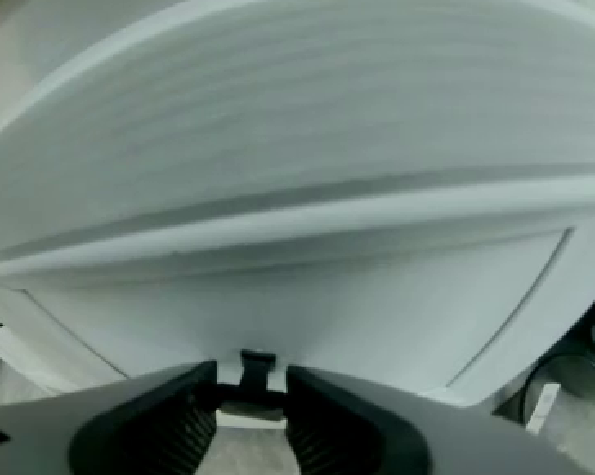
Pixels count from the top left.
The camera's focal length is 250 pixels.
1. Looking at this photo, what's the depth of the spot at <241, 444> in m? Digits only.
0.476
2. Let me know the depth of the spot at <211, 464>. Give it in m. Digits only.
0.440
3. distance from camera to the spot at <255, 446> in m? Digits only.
0.469
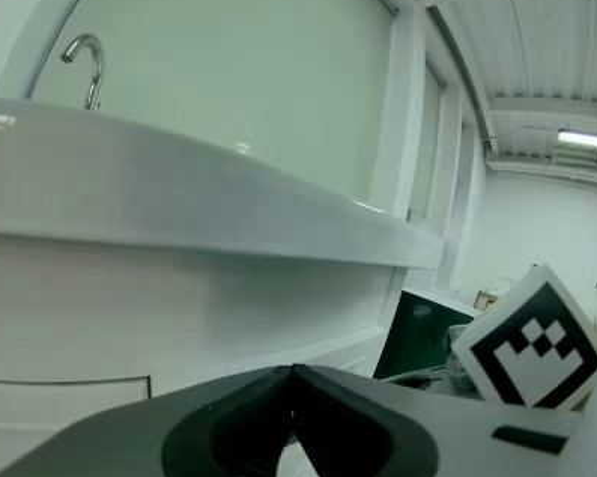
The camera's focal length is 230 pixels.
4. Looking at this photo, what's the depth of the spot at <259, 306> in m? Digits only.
0.163
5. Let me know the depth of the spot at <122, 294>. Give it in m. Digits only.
0.100
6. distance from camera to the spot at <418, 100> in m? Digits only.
1.247
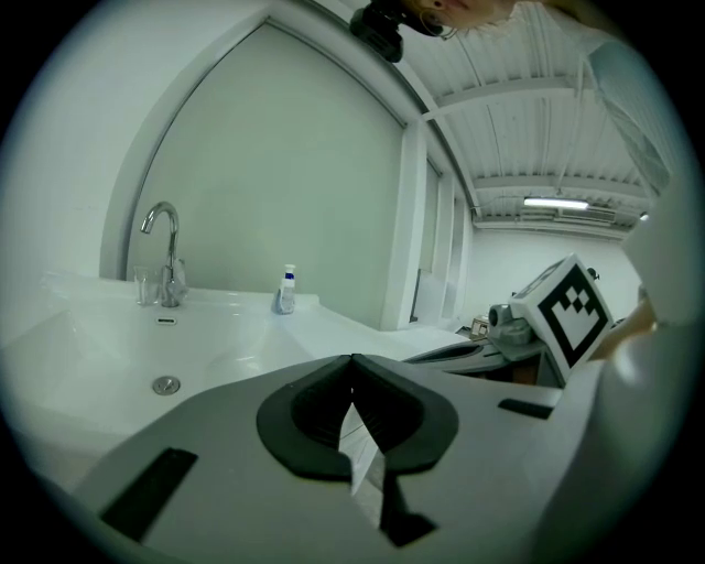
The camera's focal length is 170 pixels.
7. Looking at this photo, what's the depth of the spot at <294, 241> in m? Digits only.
0.739
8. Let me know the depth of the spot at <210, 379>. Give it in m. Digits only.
0.281
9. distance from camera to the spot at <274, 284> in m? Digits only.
0.698
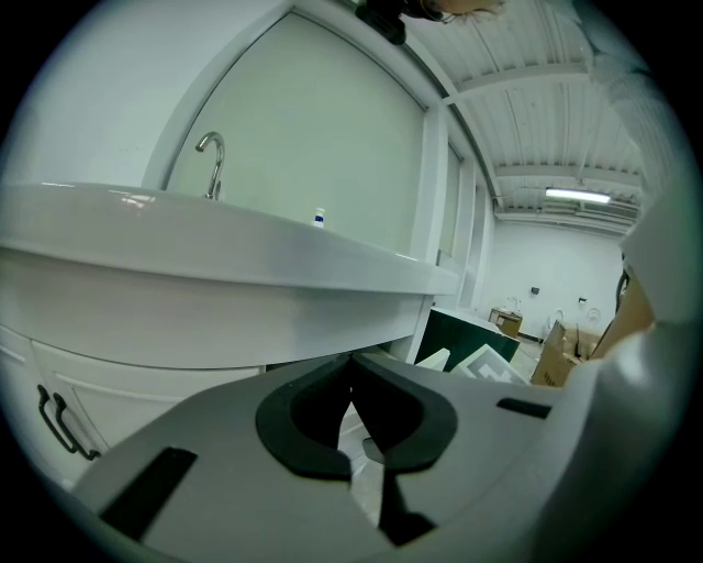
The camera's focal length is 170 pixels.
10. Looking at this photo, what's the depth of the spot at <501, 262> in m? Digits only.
2.654
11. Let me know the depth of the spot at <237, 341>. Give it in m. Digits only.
0.129
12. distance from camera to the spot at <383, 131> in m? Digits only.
0.906
